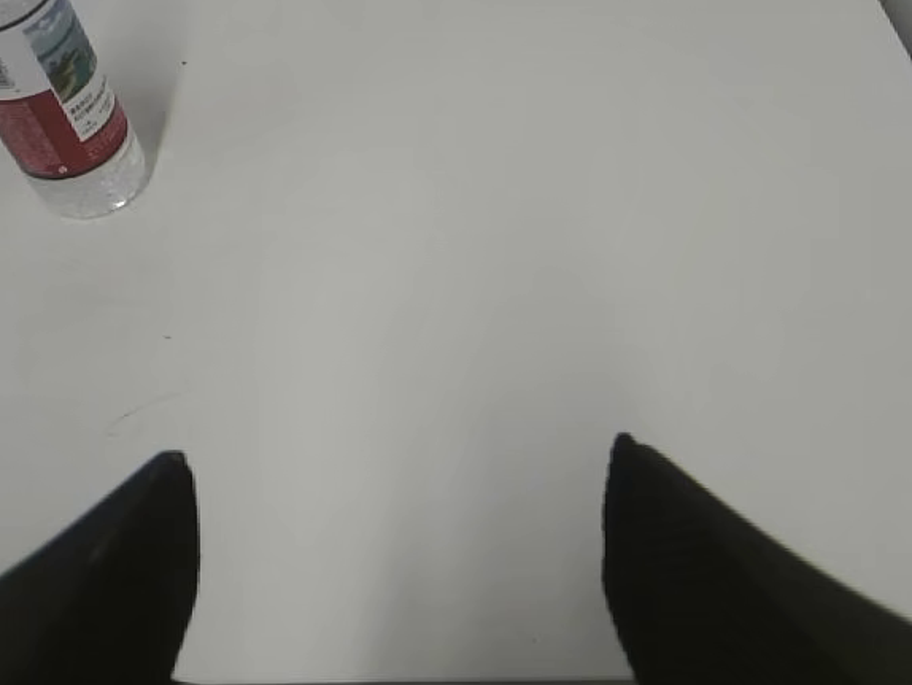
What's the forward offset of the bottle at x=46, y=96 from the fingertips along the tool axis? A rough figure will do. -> 30 centimetres
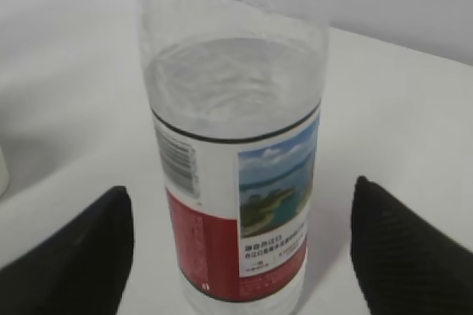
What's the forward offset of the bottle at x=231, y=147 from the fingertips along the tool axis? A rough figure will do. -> 2 centimetres
